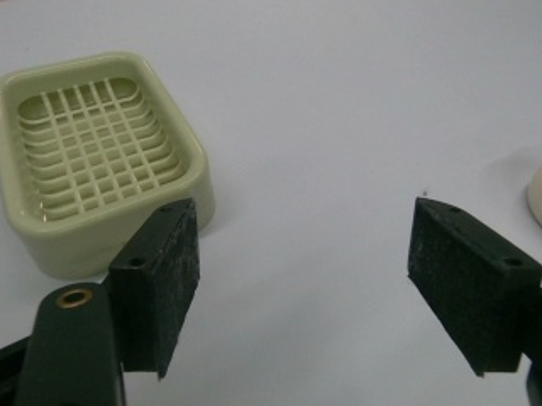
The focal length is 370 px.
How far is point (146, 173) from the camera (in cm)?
18.4
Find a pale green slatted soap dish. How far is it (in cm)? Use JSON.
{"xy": [100, 156], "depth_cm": 18.7}
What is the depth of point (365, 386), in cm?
14.1
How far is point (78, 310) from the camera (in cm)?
6.4
